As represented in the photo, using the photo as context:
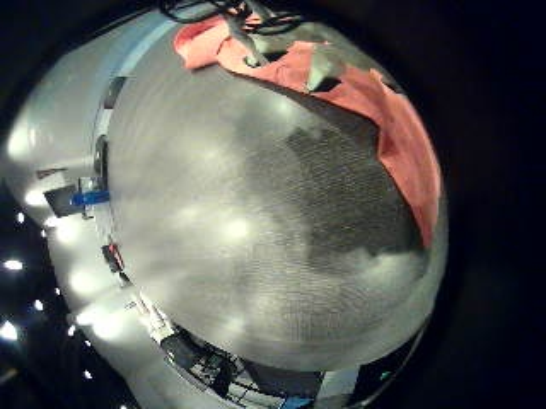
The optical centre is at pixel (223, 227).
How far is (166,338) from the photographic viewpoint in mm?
869

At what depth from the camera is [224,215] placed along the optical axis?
0.13m

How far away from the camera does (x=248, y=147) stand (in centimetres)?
9.7

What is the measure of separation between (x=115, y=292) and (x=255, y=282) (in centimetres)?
541.0

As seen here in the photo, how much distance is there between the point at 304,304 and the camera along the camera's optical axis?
0.315ft

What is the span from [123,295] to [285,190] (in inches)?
210.24

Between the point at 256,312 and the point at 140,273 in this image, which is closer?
the point at 256,312

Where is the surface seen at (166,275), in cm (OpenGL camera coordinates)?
(-12.4, -10.7, -25.8)

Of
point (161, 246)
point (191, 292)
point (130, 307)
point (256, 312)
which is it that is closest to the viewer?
point (256, 312)

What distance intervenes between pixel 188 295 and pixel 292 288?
190 millimetres

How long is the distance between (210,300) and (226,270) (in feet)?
0.25

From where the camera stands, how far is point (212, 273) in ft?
0.53

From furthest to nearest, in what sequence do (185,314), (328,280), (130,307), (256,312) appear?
(130,307) > (185,314) > (256,312) > (328,280)

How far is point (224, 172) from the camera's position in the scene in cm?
11.7

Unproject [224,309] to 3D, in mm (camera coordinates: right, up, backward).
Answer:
(3, -121, -167)

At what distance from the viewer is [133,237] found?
0.36 m

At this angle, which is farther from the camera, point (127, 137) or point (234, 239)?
point (127, 137)

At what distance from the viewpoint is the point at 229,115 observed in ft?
0.32

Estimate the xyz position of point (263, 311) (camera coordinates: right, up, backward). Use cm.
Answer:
(4.7, -9.7, -12.6)

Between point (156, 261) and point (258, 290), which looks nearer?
point (258, 290)

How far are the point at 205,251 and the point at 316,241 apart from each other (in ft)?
0.40

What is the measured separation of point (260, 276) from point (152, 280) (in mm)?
353

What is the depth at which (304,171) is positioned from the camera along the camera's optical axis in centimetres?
7.7
